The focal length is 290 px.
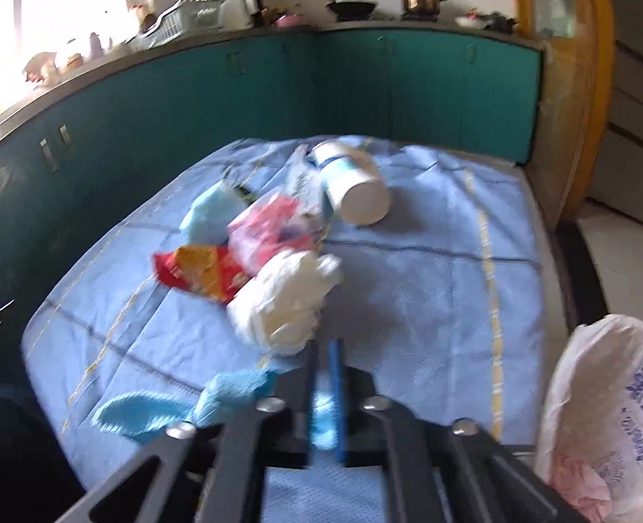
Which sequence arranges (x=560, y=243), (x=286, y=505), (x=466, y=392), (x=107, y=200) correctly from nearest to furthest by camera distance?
(x=286, y=505) → (x=466, y=392) → (x=107, y=200) → (x=560, y=243)

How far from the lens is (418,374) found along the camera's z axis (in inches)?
6.44

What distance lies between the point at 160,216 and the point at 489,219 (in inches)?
16.34

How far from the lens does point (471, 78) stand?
113.9cm

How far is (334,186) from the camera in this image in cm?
25.8

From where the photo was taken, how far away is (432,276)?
0.22m

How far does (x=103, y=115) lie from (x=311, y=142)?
0.58 m

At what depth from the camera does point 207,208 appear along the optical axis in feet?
0.81

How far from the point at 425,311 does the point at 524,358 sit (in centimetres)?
8.4

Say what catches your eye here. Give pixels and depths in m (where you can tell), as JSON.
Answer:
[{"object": "white trash bag", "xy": [625, 416]}, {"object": "light blue cloth", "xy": [234, 393], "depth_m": 0.132}]

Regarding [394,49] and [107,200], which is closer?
[107,200]

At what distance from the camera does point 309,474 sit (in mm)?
126

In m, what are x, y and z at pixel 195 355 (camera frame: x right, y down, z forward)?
(-0.095, 0.069, 0.192)

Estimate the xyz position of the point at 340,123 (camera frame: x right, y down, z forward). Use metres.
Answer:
(0.117, -0.863, 1.653)

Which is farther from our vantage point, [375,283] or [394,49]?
[394,49]

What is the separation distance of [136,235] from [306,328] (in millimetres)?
297

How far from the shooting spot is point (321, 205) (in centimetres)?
28.2

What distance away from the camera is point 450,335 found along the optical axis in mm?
180
